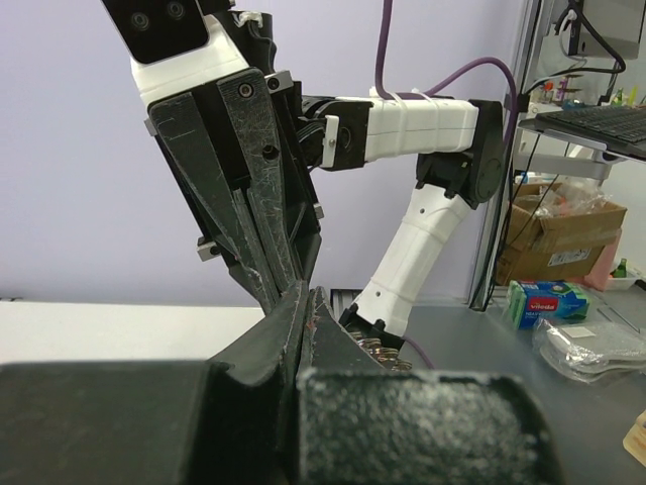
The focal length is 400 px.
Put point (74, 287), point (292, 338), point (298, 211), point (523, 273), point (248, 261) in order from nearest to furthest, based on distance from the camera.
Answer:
point (292, 338), point (248, 261), point (298, 211), point (74, 287), point (523, 273)

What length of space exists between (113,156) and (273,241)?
2.227 ft

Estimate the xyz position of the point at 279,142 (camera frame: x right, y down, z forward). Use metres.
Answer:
(-0.020, -0.051, 0.194)

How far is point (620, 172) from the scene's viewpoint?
8.321ft

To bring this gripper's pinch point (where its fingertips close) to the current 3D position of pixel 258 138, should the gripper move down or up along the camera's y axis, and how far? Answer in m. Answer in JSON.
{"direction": "up", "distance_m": 0.069}

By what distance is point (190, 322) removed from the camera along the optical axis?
0.75 metres

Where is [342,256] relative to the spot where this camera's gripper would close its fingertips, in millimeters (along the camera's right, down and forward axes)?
(50, 2, 677)

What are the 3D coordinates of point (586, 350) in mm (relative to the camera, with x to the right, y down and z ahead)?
(411, 159, 606)

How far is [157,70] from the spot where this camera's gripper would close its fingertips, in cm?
14.6

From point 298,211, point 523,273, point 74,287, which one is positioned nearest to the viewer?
point 298,211

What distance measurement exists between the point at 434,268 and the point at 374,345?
37.4 cm

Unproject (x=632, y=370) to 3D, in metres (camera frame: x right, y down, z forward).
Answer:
(0.491, 0.194, 0.619)

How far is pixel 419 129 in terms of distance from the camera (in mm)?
406

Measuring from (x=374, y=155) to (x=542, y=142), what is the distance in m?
0.47

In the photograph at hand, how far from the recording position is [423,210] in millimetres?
503

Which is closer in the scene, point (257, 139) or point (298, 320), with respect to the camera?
point (298, 320)

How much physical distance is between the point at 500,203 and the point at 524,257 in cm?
23.2

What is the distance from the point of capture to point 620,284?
2.45 metres

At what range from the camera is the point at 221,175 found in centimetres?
19.0

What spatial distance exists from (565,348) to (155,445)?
727mm

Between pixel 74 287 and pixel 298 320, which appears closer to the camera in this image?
pixel 298 320

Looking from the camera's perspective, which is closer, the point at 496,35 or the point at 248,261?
the point at 248,261

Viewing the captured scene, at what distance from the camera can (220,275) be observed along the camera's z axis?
835 mm

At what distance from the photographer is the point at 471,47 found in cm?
65.5

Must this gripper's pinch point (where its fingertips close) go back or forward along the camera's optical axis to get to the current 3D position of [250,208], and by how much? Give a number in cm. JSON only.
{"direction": "forward", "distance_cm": 3.9}

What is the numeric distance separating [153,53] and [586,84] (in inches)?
160.41

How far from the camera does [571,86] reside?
3419 mm
